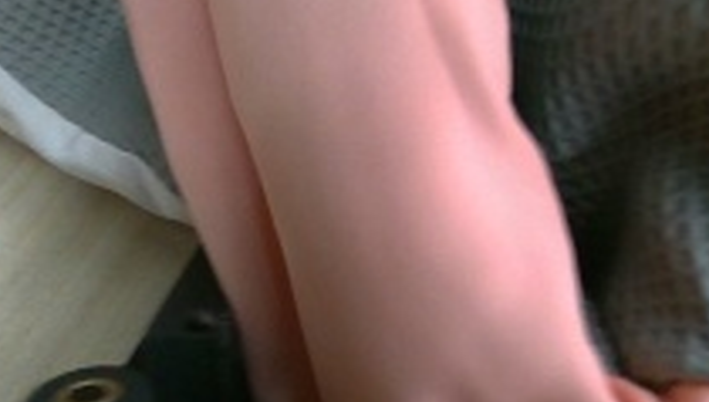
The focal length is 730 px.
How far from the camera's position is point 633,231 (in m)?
0.063

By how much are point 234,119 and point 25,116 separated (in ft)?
0.150

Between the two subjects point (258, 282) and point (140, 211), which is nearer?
point (258, 282)

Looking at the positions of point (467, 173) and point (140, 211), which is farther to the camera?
point (140, 211)

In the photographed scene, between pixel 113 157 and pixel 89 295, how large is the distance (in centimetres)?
1.9

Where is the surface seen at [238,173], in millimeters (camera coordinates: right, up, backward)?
(-10, 2, -66)

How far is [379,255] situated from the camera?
0.057m

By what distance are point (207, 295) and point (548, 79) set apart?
40 mm

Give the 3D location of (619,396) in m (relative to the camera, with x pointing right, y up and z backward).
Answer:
(0.023, -0.017, -0.061)

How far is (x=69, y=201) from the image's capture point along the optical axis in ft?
0.335

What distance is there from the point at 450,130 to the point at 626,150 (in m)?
0.018

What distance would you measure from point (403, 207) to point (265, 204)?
1.5 centimetres

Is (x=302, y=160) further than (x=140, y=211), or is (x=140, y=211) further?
(x=140, y=211)

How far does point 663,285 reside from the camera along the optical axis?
0.061 meters

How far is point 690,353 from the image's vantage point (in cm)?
6.0

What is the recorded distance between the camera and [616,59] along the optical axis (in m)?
0.060

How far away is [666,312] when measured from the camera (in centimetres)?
6.1

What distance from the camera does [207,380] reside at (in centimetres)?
7.0

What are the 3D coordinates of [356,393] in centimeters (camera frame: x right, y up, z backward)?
(0.0, -1.6, -6.2)

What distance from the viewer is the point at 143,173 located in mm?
99
